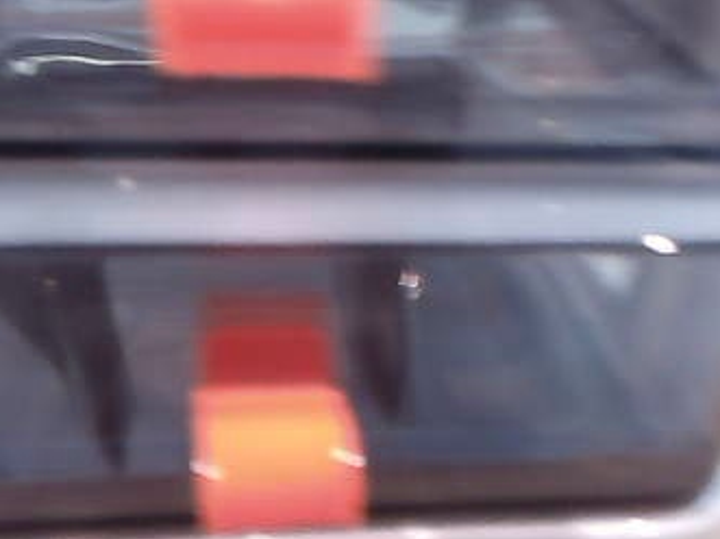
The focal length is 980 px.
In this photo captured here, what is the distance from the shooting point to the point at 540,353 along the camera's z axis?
125 mm

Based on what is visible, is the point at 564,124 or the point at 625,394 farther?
the point at 625,394

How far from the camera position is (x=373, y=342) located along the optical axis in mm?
117

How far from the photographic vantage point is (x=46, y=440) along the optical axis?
0.118 m

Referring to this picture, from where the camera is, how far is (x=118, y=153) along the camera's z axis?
97 mm

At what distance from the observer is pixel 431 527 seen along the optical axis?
0.128 metres

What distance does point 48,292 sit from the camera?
11.0 cm

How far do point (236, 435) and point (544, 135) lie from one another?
44mm

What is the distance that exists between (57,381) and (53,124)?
0.034 meters

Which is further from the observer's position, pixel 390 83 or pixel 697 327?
pixel 697 327

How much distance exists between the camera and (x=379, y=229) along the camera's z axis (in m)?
0.104

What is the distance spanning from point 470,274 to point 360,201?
0.94 inches

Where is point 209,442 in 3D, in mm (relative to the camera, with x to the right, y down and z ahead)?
(-15, 17, 98)

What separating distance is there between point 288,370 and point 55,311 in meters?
0.028

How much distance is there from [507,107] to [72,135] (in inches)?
1.73

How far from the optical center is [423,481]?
0.126m

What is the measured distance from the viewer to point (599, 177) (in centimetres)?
10.4

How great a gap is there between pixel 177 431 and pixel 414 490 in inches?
1.21

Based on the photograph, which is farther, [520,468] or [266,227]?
[520,468]

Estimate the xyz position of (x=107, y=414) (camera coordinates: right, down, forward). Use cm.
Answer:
(-3.0, 1.7, 11.7)

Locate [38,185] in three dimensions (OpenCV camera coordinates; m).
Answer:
(-0.032, -0.008, 0.097)
